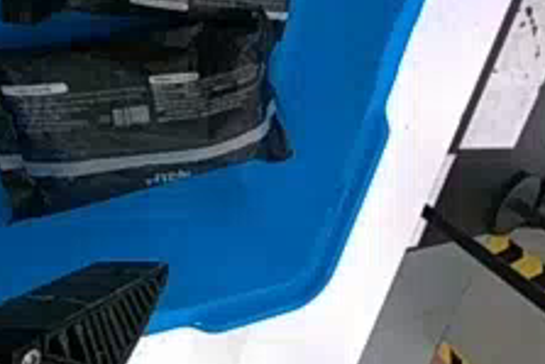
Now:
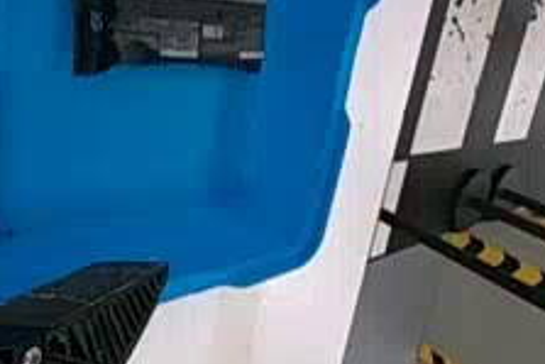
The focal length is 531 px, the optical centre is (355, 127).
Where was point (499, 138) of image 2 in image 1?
out of view
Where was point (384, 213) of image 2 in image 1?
[426, 207]
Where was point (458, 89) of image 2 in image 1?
[520, 85]
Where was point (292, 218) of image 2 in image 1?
[296, 242]
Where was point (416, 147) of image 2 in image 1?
[466, 142]
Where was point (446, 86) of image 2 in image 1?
[508, 81]
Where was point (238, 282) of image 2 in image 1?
[208, 323]
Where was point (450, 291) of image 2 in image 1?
[480, 294]
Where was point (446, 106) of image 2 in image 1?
[504, 101]
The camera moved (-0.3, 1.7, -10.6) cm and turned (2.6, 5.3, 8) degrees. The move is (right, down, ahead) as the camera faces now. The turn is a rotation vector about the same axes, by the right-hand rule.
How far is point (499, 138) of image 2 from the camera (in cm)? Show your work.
In image 1: out of view, so can't triangulate
Depth by eye ≈ 268.3 cm
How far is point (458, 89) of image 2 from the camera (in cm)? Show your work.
In image 1: (520, 85)
Lens distortion: small
Corrected for the turn = (520, 85) rotated by (-2.6, -5.3, -8) degrees = (462, 91)
Shift in x = 462 - 458 = 4 px, too small to triangulate
Depth by eye ≈ 221.0 cm
